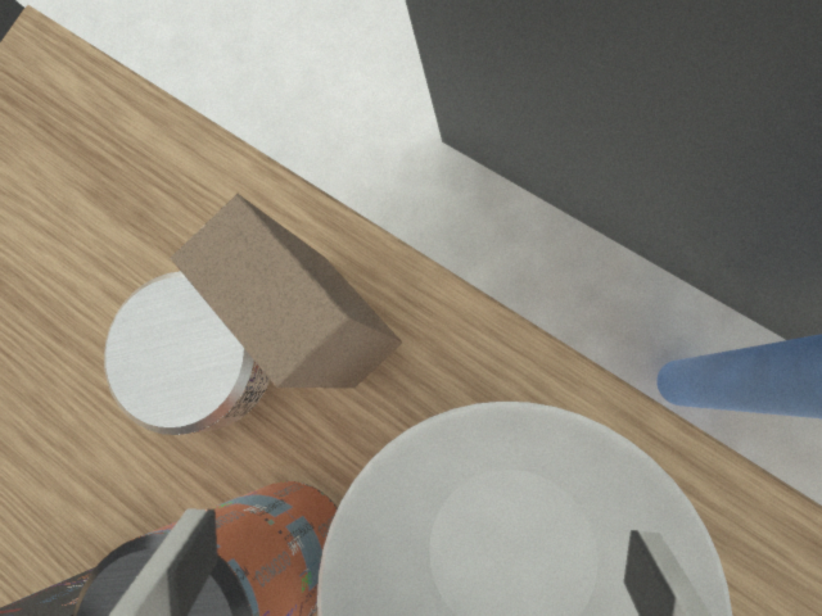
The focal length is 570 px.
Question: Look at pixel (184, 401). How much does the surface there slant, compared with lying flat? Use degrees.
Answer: 0 degrees

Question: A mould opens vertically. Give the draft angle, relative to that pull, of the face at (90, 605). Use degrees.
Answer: 90 degrees

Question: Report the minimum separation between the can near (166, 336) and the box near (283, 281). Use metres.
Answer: 0.009 metres

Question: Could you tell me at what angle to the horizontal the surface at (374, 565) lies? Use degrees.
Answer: 58 degrees

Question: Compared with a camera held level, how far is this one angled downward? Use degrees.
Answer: 77 degrees

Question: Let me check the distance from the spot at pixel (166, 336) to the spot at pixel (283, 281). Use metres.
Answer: 0.119 metres

